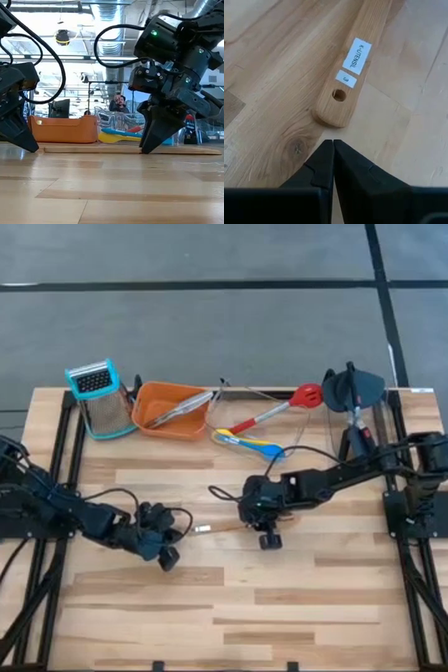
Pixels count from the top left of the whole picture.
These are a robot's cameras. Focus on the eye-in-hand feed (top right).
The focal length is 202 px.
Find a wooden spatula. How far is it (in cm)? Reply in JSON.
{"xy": [354, 62], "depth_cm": 13.7}
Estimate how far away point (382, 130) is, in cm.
12.5
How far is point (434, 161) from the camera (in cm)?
12.5
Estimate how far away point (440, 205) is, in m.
0.036
